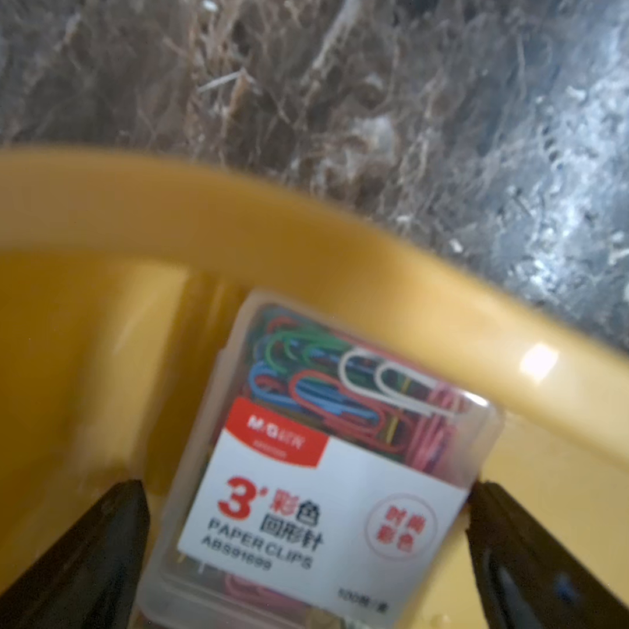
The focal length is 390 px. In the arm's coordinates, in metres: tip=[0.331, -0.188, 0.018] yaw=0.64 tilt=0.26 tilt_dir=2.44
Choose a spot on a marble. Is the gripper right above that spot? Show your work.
Marble: at (584, 108)
Going straight down, the gripper lands at: (305, 500)
Offset right in the picture ≈ 0.059 m
Offset up in the picture ≈ 0.084 m
Picture right, in the arm's axes = (cos(yaw), sin(yaw)) = (cos(0.64), sin(0.64)) = (0.802, 0.597)
Picture up, in the arm's axes = (-sin(yaw), cos(yaw)) = (-0.597, 0.802)
Move = offset right × picture right + offset up × picture up = 0.059 × (0.802, 0.597) + 0.084 × (-0.597, 0.802) = (-0.003, 0.103) m
New position = tip + move = (0.331, -0.188) + (-0.003, 0.103) = (0.328, -0.085) m
Distance to move = √((-0.003)² + 0.103²) = 0.103 m
Lined up (within 0.02 m)? 0.103 ≥ 0.02, so no
